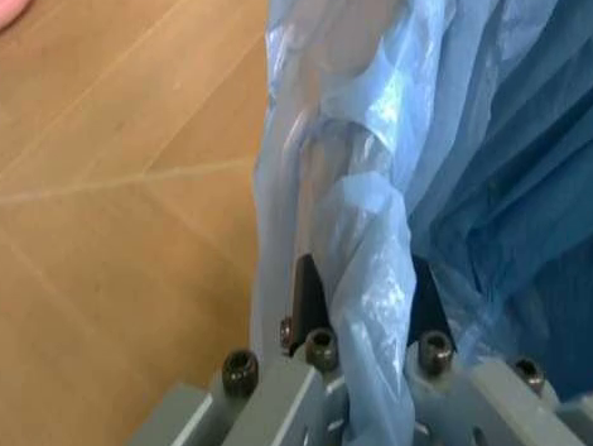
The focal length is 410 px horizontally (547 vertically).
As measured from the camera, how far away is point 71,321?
48.0 centimetres

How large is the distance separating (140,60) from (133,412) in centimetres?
39.2

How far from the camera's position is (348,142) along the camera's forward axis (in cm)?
9.7

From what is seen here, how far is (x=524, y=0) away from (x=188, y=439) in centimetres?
15.5

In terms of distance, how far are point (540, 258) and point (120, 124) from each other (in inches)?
21.10

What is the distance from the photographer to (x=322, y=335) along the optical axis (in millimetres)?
91

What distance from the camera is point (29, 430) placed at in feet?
1.424

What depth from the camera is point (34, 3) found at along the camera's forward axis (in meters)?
0.684

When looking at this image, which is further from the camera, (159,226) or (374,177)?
(159,226)

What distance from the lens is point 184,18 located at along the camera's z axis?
67.5cm

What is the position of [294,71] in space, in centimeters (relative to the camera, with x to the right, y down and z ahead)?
(0.0, -3.4, 12.7)

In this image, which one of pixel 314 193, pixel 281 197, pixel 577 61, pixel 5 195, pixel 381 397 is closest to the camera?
pixel 381 397

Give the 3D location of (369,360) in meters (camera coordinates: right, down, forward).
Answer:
(0.015, 0.022, 0.085)

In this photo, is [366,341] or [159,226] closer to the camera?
[366,341]

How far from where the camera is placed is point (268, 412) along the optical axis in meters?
0.075

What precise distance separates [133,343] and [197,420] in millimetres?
428

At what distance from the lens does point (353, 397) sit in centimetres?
8.6
